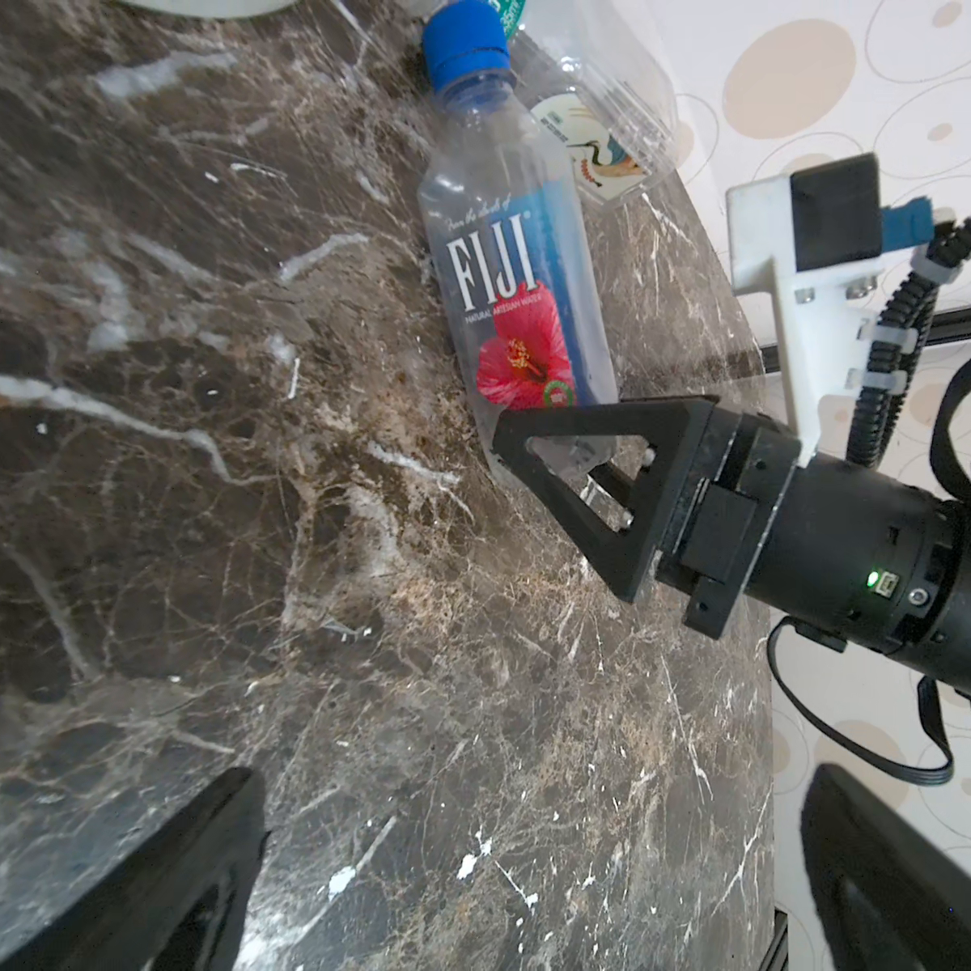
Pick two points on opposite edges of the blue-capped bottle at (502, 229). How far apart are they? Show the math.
Actual size: about 6.0 cm
Edges: (430, 246), (580, 212)
Size in pixels = sqrt((580 - 430)^2 + (246 - 212)^2) = 154 px
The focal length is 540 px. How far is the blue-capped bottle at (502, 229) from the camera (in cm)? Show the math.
Depth = focal length * actual size / size in pixels = 540 * 6.0 / 154 = 21.0 cm
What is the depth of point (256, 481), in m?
0.154
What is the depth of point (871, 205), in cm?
16.1
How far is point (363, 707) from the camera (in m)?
0.179
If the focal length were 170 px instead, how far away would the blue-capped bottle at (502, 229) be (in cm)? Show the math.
Depth = focal length * actual size / size in pixels = 170 * 6.0 / 154 = 6.6 cm
